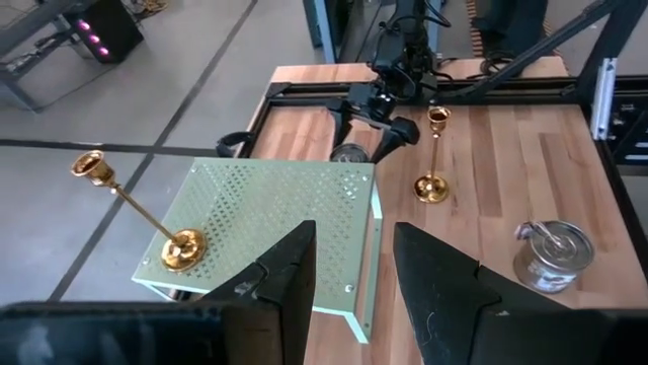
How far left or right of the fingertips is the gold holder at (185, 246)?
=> Around 8.2 in left.
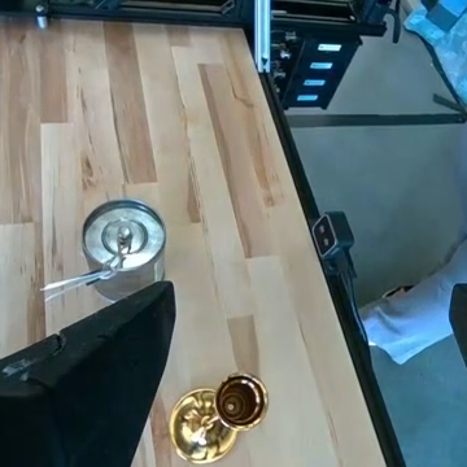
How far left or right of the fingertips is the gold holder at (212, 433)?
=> Around 2.9 in left.
